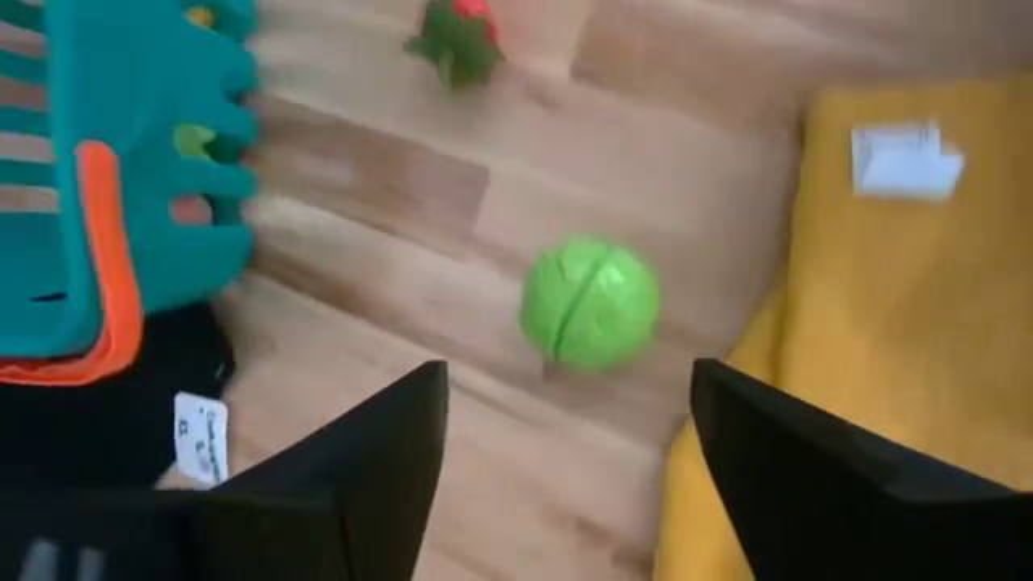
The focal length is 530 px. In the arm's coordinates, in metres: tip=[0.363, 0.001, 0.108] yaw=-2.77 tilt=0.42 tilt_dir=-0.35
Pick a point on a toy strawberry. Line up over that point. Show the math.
Toy strawberry: at (457, 41)
Going straight down, the gripper lands at: (629, 326)
Error right in the image ≈ -0.067 m
Error up in the image ≈ 0.104 m
Image right, in the arm's axes = (cos(yaw), sin(yaw)) = (cos(-2.77), sin(-2.77)) = (-0.932, -0.363)
Image up, in the arm's axes = (-sin(yaw), cos(yaw)) = (0.363, -0.932)
Move = error right × image right + error up × image up = -0.067 × (-0.932, -0.363) + 0.104 × (0.363, -0.932) = (0.100, -0.073) m
Target = tip + move = (0.363, 0.001) + (0.100, -0.073) = (0.463, -0.072) m
Length of the move = √(0.100² + (-0.073)²) = 0.124 m
Already lined up (within 0.02 m)? 0.124 ≥ 0.02, so no
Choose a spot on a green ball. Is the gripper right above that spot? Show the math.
Green ball: at (589, 309)
Going straight down, the gripper lands at: (629, 326)
Error right in the image ≈ -0.013 m
Error up in the image ≈ 0.006 m
Image right, in the arm's axes = (cos(yaw), sin(yaw)) = (cos(-2.77), sin(-2.77)) = (-0.932, -0.363)
Image up, in the arm's axes = (-sin(yaw), cos(yaw)) = (0.363, -0.932)
Move = error right × image right + error up × image up = -0.013 × (-0.932, -0.363) + 0.006 × (0.363, -0.932) = (0.014, -0.001) m
Target = tip + move = (0.363, 0.001) + (0.014, -0.001) = (0.377, 0.000) m
Length of the move = √(0.014² + (-0.001)²) = 0.014 m
Lined up (within 0.02 m)? 0.014 < 0.02, so yes
